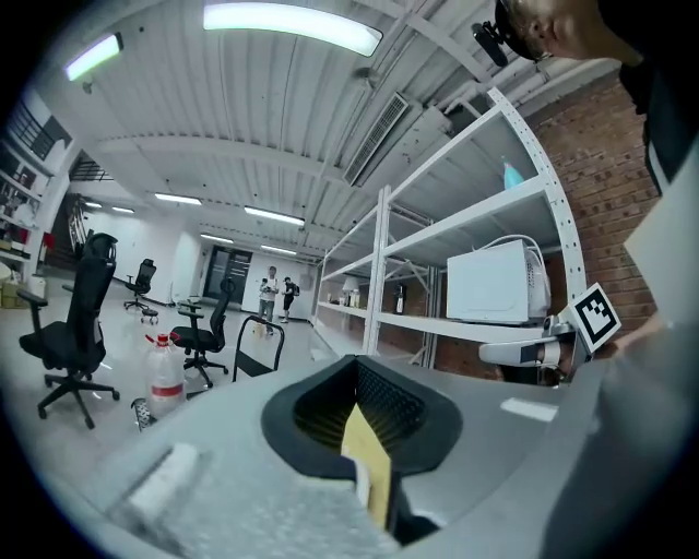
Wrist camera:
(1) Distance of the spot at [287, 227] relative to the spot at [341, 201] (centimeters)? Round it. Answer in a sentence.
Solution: The estimated distance from the spot at [287, 227] to the spot at [341, 201] is 200 cm.
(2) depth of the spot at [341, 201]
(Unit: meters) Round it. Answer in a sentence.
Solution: The estimated depth of the spot at [341, 201] from the camera is 2.90 m.
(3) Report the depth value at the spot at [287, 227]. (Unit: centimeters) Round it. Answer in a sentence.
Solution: The z-distance from the camera to the spot at [287, 227] is 419 cm.
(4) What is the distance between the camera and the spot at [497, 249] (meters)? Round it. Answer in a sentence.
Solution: Along the camera's viewing axis, the spot at [497, 249] is 0.42 m out.
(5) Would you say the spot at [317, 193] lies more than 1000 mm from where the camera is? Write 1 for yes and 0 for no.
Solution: 1
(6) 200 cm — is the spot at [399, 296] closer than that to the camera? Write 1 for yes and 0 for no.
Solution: 1
